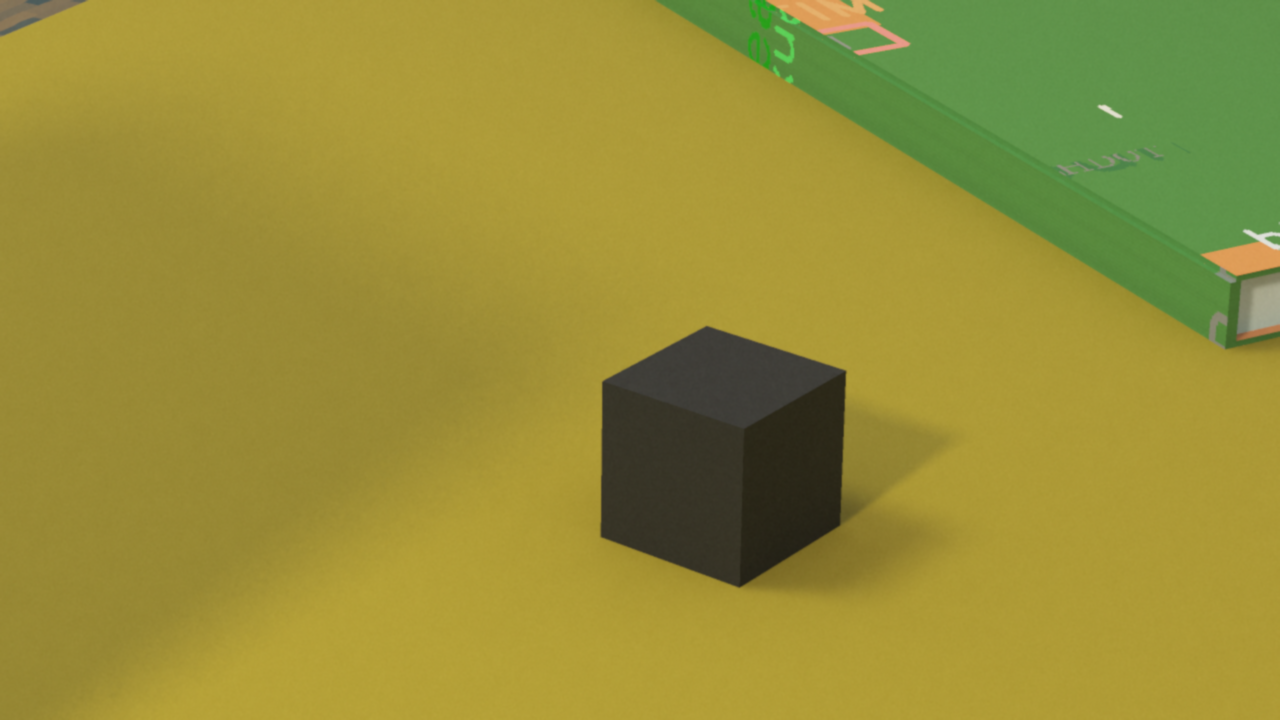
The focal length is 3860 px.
Input: Depth order question: does pixel (86, 629) come after pixel (1107, 17) going away from the camera? Format: JSON
Output: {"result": false}
Input: Nearer to camera: pixel (889, 213), or the block located at (722, 454)? Format: JSON
Output: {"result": "block located at (722, 454)"}
Input: How far would I have to move to get from the block located at (722, 454) to pixel (1216, 94) in a straight line, in centimeters? Format: JSON
Output: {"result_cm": 17.5}
Input: Guess how far pixel (942, 389) is from the lens. (in centimeters) Format: JSON
Output: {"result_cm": 56.3}
Input: How far apart are pixel (86, 629) and pixel (1186, 156) in real space, point to point, in centimeters? Format: JSON
Output: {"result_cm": 21.1}
Input: From this vantage point, how far off is pixel (695, 59), in centimeters? Format: JSON
Output: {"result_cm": 68.9}
Input: Determine whether pixel (1216, 94) is positioned at a distance of less than 42 centimeters from the camera. Format: JSON
Output: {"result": false}
Input: Distance of pixel (1186, 156) from the lens, in centimeters? Format: JSON
Output: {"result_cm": 61.6}
